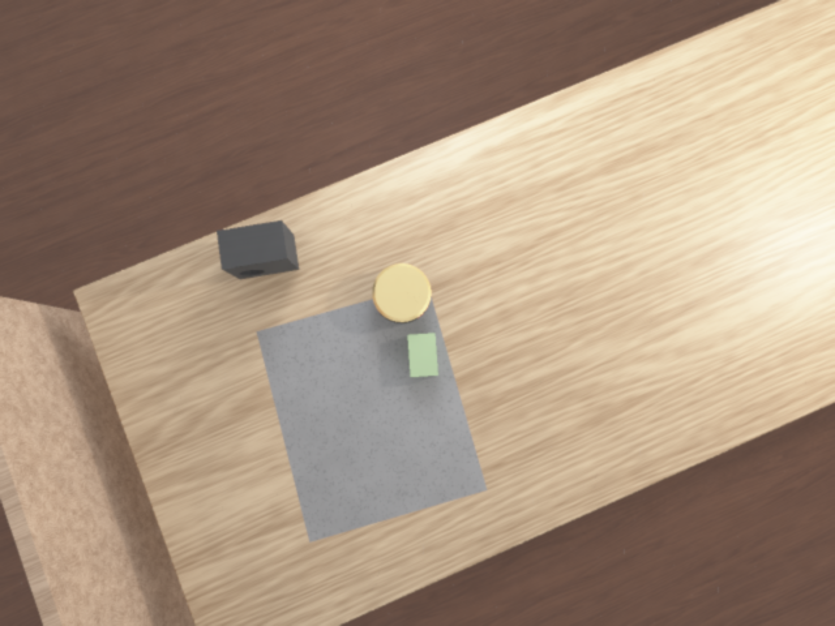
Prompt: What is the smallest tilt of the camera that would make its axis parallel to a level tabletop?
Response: ~84°.

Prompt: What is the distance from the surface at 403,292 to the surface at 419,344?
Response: ~0.078 m.

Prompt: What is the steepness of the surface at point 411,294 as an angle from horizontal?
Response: ~0°.

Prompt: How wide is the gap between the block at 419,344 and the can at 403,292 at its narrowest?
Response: ~0.019 m.

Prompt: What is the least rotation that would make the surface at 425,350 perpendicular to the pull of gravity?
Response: ~0°.

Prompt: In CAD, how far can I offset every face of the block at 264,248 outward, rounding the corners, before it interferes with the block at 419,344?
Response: ~0.191 m.

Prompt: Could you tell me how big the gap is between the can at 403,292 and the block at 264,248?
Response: ~0.117 m.

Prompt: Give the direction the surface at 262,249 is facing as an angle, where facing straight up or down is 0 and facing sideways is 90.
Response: ~0°.

